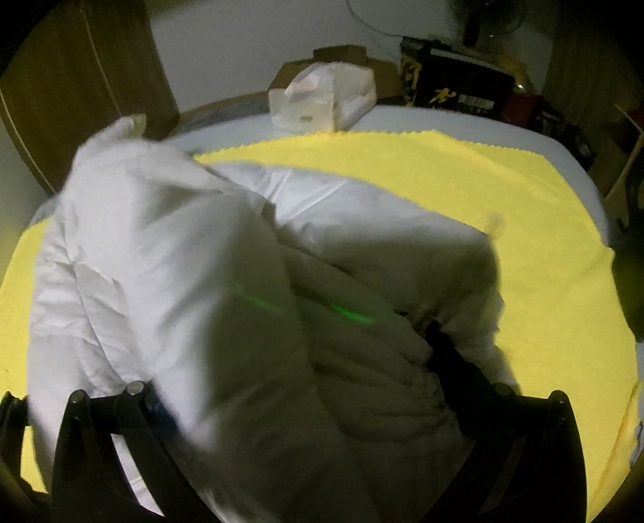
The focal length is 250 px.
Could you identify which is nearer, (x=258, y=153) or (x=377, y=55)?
(x=258, y=153)

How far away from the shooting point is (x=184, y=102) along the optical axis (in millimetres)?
1275

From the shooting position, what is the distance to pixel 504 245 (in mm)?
187

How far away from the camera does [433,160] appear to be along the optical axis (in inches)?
10.30

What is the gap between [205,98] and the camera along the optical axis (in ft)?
4.209

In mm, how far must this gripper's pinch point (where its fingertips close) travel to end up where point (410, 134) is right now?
305

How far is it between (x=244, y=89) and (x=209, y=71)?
0.918 feet

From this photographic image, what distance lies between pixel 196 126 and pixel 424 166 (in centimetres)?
154.4

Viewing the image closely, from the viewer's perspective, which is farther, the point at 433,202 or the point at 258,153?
the point at 258,153

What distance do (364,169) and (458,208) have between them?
0.111m

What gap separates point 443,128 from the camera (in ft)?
1.022

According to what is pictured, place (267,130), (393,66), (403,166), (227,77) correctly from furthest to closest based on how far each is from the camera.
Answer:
(227,77)
(393,66)
(267,130)
(403,166)

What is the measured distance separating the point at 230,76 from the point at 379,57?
3.054 feet

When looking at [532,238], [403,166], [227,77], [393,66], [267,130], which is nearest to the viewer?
[532,238]

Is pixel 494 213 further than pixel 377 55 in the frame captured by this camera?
No

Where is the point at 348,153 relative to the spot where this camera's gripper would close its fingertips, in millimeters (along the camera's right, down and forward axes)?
(33, -169, 143)

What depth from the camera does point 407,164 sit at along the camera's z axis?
26.0 centimetres

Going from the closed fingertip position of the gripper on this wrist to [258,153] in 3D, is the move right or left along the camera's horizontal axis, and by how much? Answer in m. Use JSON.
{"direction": "left", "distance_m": 0.079}

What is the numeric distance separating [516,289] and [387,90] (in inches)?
48.67

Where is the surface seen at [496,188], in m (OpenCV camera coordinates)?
(0.213, -0.092, 0.232)

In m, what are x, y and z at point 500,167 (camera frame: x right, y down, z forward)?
(0.246, -0.133, 0.252)

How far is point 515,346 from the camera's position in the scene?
0.421ft

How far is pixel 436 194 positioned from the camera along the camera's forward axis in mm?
232

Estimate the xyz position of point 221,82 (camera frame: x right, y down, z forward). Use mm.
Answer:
(-638, -1192, 1194)

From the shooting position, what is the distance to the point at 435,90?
0.925 metres

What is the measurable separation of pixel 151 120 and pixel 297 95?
132.5 cm
